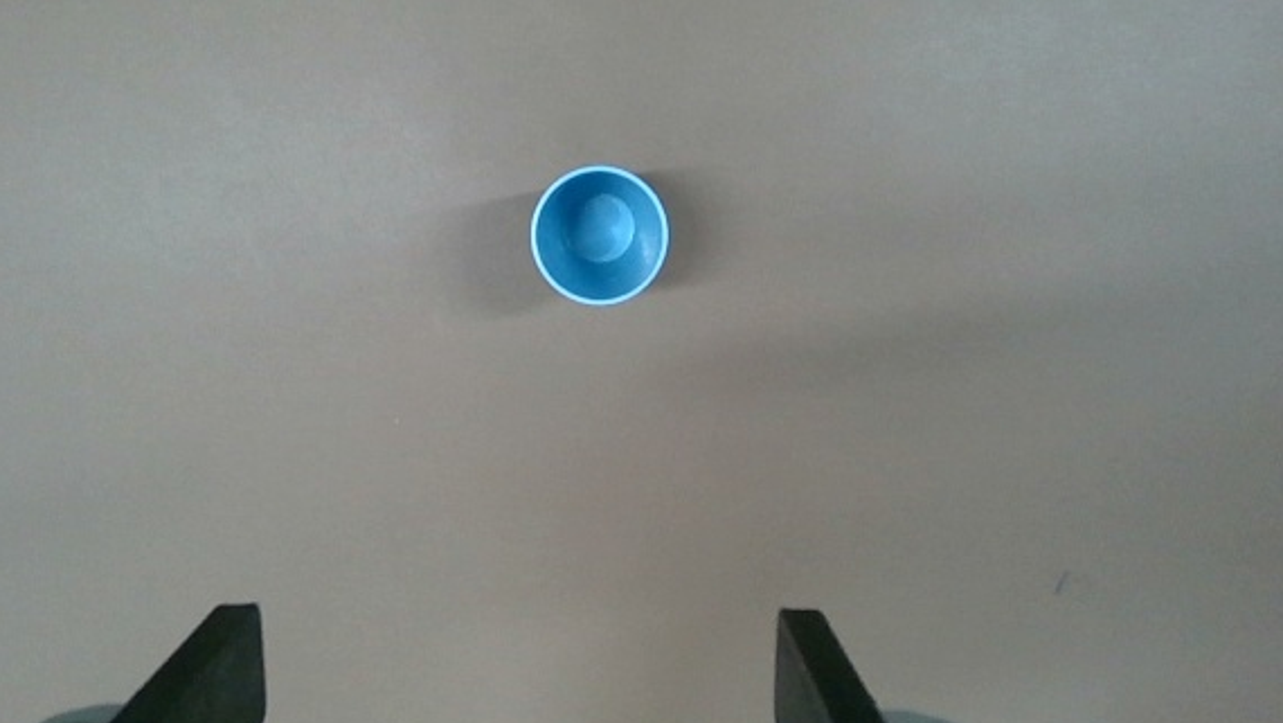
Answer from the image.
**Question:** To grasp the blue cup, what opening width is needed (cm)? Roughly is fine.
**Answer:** 9 centimeters

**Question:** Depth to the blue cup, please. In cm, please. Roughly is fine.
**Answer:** 58 centimeters

